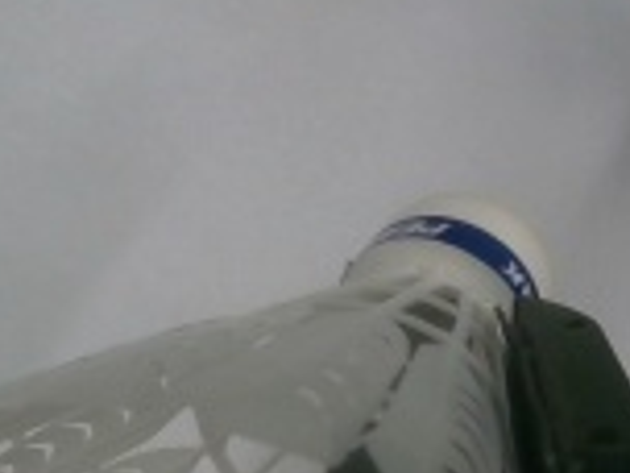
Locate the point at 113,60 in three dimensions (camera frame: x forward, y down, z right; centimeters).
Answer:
(24.4, -4.5, -5.1)

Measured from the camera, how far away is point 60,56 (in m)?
0.240

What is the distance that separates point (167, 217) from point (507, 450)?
15.1cm

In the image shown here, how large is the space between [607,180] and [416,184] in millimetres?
67

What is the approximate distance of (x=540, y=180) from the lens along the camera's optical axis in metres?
0.270

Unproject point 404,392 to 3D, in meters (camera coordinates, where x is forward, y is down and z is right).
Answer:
(0.094, 0.017, 0.010)

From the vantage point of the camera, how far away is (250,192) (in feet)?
0.784

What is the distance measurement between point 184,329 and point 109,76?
0.074m

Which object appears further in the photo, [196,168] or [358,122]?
[358,122]

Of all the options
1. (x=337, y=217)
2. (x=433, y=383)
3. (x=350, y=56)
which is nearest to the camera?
(x=433, y=383)

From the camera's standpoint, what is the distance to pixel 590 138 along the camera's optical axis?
0.928 ft

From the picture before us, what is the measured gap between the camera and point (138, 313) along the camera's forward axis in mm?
216

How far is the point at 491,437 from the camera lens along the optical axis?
0.091 metres

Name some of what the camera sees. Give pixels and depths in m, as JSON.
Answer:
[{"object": "shuttlecock", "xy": [433, 350], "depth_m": 0.103}]

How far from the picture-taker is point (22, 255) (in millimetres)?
214

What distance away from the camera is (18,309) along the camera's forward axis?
0.209 metres

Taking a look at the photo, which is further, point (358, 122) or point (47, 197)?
point (358, 122)

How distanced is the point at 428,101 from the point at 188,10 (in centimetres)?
7.3
